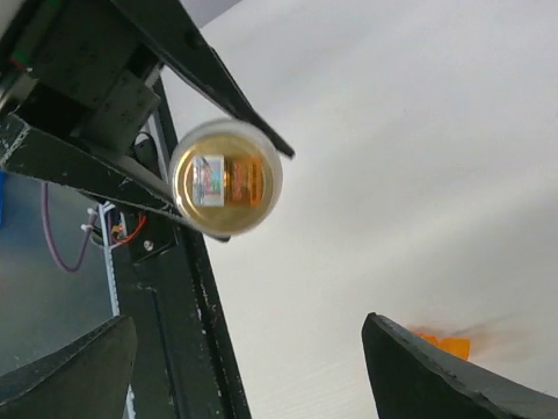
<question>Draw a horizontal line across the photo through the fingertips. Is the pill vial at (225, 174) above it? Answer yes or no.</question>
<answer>yes</answer>
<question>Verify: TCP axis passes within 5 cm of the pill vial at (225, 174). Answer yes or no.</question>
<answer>yes</answer>
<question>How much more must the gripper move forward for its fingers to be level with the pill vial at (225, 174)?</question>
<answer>53 mm</answer>
